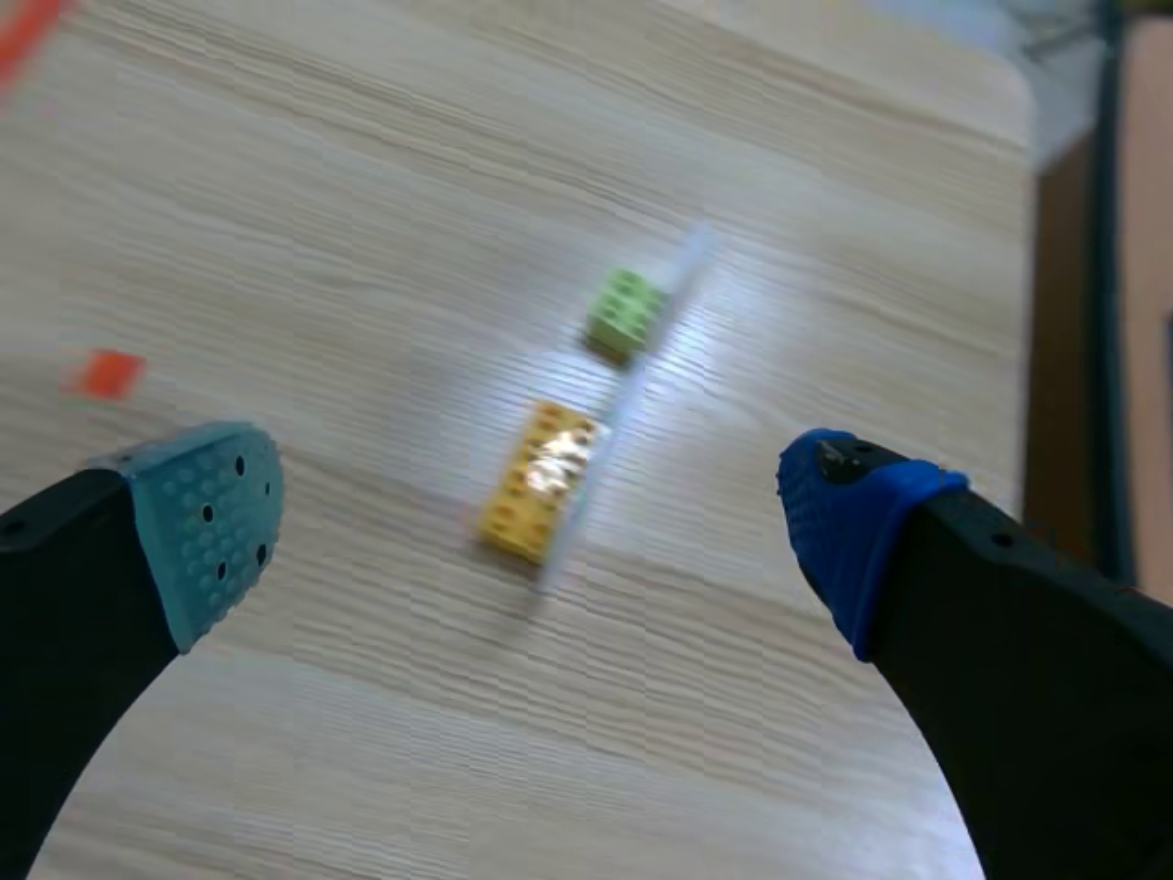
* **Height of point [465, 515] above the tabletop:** 0 centimetres
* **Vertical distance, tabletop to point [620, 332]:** 2 centimetres
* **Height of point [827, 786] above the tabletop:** 0 centimetres
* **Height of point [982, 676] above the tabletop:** 24 centimetres
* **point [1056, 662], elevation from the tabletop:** 26 centimetres
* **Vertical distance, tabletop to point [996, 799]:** 24 centimetres
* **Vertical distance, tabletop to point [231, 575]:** 20 centimetres
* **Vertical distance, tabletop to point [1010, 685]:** 25 centimetres
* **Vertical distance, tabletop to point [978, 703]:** 24 centimetres
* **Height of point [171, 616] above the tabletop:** 21 centimetres
